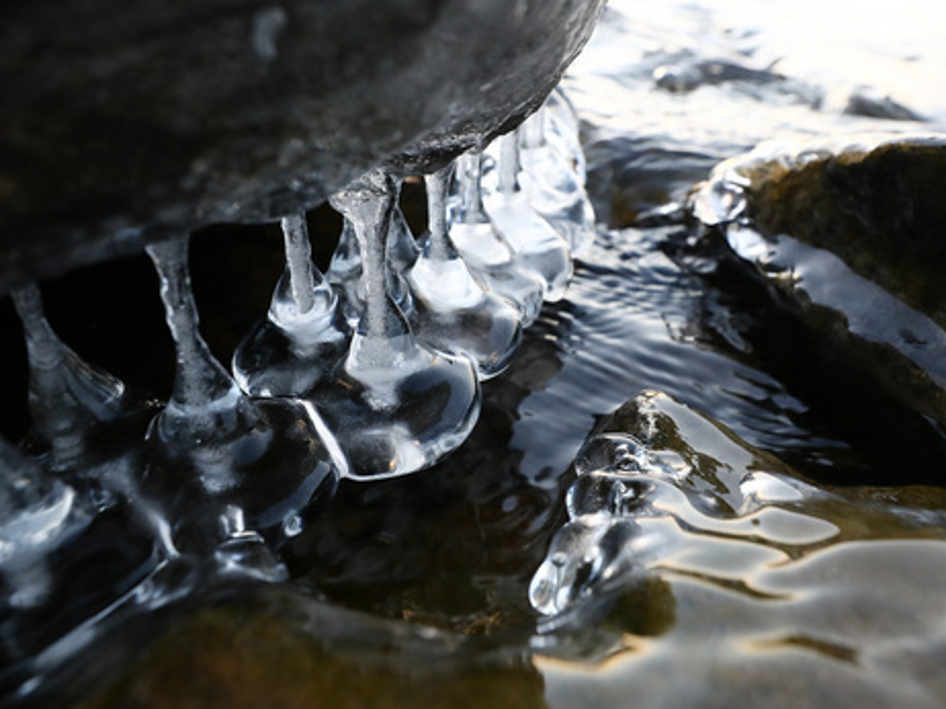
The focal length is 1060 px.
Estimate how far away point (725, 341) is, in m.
0.626
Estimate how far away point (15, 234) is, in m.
0.252
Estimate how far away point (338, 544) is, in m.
0.427
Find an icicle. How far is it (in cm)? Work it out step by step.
Location: (230, 447)
Edges: (164, 242), (271, 578)
Span in the image = sqrt((271 - 164)^2 + (578 - 242)^2) = 353 px
Actual span ≈ 12.7 cm
Distance = focal length * actual span / span in the image = 1060 * 12.7 / 353 = 38.1 cm
